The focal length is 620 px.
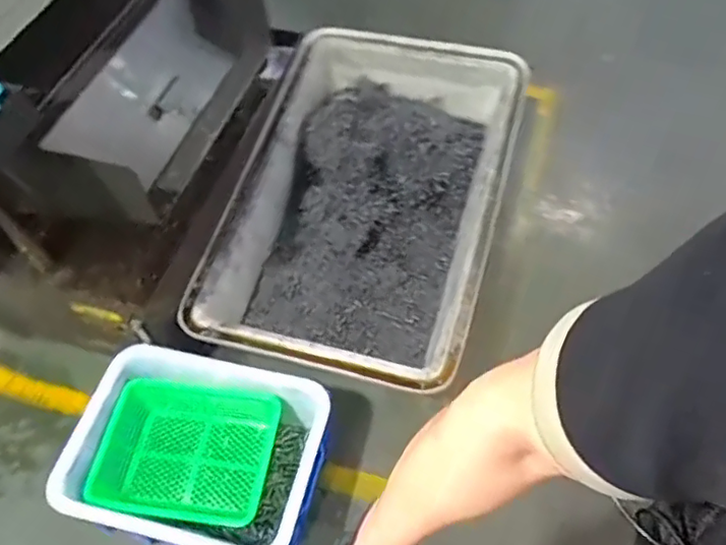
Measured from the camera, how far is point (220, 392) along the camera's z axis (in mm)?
1332

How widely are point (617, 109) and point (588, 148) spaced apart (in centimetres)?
26.8

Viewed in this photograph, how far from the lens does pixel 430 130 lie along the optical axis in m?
1.555

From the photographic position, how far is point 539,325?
201.6cm

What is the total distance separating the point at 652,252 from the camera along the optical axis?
5.847 ft

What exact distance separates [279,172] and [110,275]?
480mm

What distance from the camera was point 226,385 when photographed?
1313 mm

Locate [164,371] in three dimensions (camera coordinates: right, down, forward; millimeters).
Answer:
(-425, 212, 1322)

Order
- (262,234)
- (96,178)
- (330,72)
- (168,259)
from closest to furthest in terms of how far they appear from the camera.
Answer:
(96,178), (168,259), (262,234), (330,72)

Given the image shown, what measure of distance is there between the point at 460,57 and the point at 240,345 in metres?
0.967

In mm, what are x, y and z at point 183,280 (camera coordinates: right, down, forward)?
(-400, 17, 1380)

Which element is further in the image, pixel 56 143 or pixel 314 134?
pixel 314 134

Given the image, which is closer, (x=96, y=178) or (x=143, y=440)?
(x=96, y=178)

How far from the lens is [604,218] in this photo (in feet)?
5.809

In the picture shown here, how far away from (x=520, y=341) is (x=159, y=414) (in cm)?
120.2

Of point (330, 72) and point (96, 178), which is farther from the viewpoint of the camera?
point (330, 72)

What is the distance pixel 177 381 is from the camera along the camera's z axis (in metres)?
1.323

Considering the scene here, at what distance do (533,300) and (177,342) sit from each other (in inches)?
44.97

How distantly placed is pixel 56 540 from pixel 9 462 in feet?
0.859

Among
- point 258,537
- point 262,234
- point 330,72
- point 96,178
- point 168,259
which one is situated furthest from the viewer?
point 330,72

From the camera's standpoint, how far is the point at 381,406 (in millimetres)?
1440

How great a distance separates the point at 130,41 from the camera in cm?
132.7

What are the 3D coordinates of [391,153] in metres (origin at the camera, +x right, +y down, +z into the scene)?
(0.073, -0.302, 1.564)
